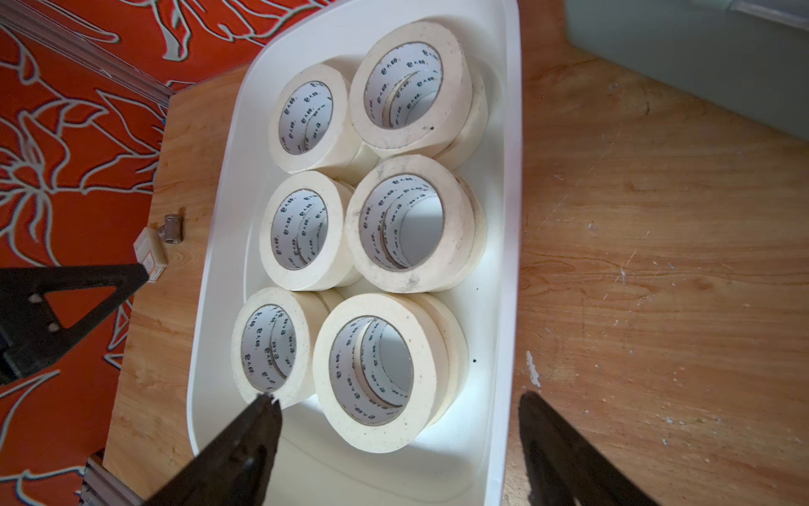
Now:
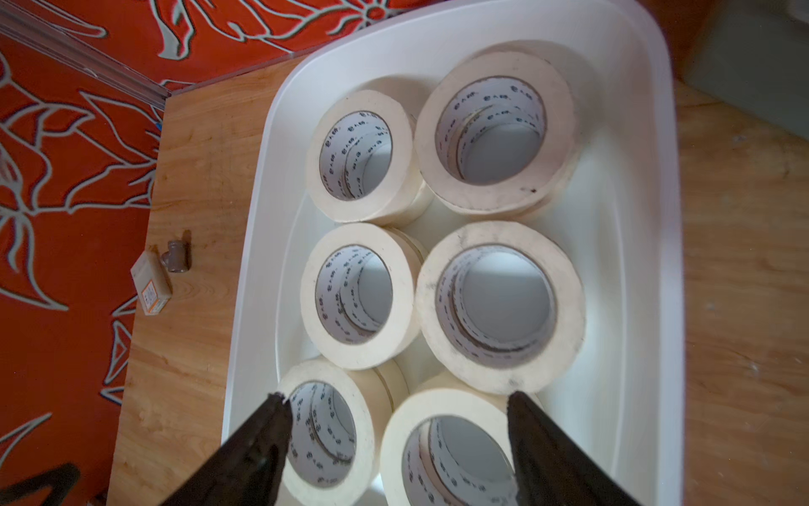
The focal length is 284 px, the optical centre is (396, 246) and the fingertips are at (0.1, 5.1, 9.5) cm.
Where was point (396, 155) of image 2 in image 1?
[334, 113]
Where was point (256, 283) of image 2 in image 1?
[226, 232]
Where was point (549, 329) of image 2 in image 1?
[440, 235]
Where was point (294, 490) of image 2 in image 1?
[247, 399]
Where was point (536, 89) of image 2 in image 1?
[436, 49]
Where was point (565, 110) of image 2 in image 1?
[455, 63]
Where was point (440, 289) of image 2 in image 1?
[364, 217]
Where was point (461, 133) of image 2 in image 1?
[393, 97]
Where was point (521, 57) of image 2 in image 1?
[426, 25]
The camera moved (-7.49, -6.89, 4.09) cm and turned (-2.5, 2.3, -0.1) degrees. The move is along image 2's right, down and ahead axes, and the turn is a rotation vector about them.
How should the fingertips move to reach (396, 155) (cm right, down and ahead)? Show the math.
In image 1: (334, 113)
Lens distortion: small
Corrected for the turn = (334, 113) rotated by (2.5, -2.3, 0.1) degrees = (321, 96)
Parallax in x = 321 − 396 = -75 px
Pixels from centre = 321 − 396 = -75 px
Depth = (focal length × move right − pixels from centre × move ahead) ÷ parallax = (284 × (-7.49) − (-75) × 4.09) ÷ (-75) = (-2127.16 − (-306.75)) ÷ (-75) = -1820.41 ÷ (-75) = 24.3 cm
Right of the camera ≈ 0.0 cm
Down from the camera ≈ -7.3 cm
Offset = (right, down, depth) − fingertips = (0.0, -7.3, 24.3) − (0.1, 5.1, 9.5) = (-0.1, -12.4, 14.8) cm
Is that point where the fingertips would close? no
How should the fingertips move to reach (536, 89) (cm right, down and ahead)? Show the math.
In image 1: (436, 49)
Lens distortion: small
Corrected for the turn = (436, 49) rotated by (2.5, -2.3, 0.1) degrees = (426, 31)
Parallax in x = 426 − 536 = -110 px
Pixels from centre = 426 − 396 = 30 px
Depth = (focal length × move right − pixels from centre × move ahead) ÷ parallax = (284 × (-7.49) − 30 × 4.09) ÷ (-110) = (-2127.16 − 122.7) ÷ (-110) = -2249.86 ÷ (-110) = 20.5 cm
Right of the camera ≈ 10.2 cm
Down from the camera ≈ -10.6 cm
Offset = (right, down, depth) − fingertips = (10.2, -10.6, 20.5) − (0.1, 5.1, 9.5) = (10.1, -15.7, 11.0) cm
Is that point where the fingertips would close? no
